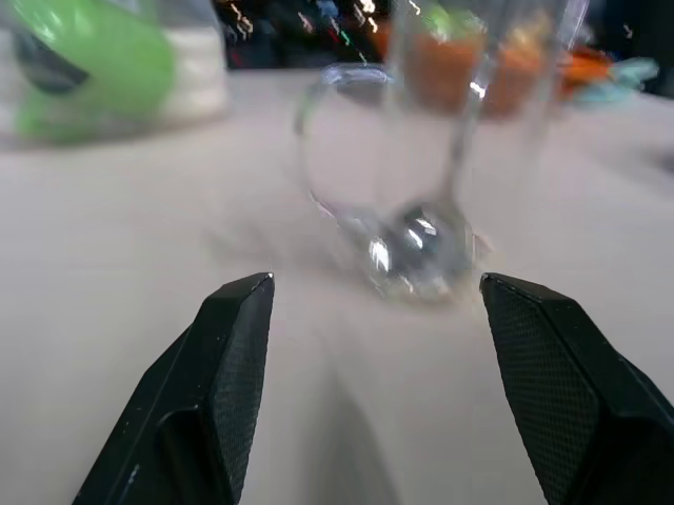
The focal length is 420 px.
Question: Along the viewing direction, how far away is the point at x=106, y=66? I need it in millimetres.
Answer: It's about 254 mm away.

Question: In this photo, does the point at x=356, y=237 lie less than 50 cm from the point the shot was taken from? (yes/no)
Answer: Yes.

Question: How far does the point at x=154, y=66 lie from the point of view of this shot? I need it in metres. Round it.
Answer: It's about 0.28 m away.

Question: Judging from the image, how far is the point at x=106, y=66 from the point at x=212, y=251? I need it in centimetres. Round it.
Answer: approx 16 cm

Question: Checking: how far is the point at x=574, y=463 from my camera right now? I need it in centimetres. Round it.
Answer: Approximately 6 cm.

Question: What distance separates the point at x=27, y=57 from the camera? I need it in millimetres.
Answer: The depth is 248 mm.

